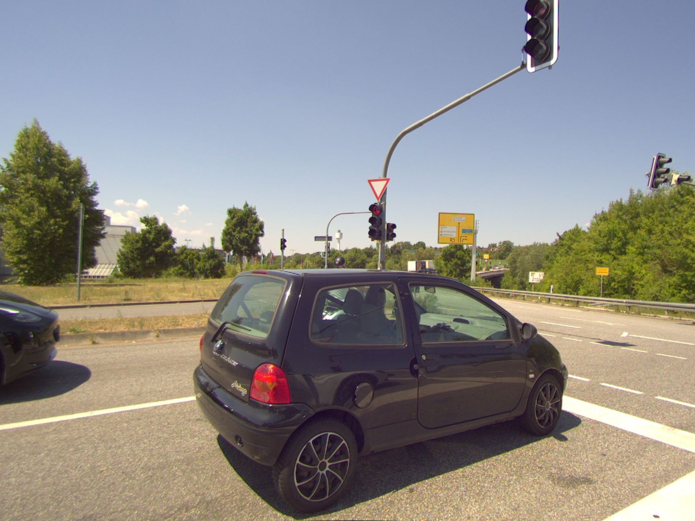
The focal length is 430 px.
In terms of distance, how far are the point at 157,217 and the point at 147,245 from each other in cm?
396

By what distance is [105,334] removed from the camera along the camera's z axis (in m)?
7.38

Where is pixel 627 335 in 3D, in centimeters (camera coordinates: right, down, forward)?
(693, 180, 1048)

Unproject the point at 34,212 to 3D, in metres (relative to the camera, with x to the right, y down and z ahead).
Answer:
(-15.52, -2.31, 21.49)

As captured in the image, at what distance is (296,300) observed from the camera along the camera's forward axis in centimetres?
263

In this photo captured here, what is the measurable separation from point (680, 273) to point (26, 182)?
3844 centimetres

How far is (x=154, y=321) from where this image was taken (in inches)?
334

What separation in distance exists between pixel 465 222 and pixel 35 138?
40.4 m

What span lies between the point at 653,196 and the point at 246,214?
39024 millimetres

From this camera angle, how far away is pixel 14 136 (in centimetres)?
2223

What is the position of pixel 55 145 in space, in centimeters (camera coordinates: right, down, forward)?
(-1566, -594, 2327)

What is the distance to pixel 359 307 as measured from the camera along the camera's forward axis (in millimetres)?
3283

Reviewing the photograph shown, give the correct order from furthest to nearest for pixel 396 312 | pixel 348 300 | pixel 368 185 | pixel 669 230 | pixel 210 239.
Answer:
pixel 210 239
pixel 669 230
pixel 368 185
pixel 348 300
pixel 396 312

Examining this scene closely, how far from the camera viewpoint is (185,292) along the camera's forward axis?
1772 centimetres

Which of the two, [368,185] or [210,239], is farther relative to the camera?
[210,239]

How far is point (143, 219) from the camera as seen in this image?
41.4m

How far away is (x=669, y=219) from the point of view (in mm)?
31518

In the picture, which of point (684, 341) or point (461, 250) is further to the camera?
point (461, 250)

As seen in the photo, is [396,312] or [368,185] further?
[368,185]

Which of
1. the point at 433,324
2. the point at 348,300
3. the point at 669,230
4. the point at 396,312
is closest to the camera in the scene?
the point at 396,312

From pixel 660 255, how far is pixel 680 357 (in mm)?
28973

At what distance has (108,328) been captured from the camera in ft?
25.0

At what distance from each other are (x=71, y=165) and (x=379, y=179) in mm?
18665
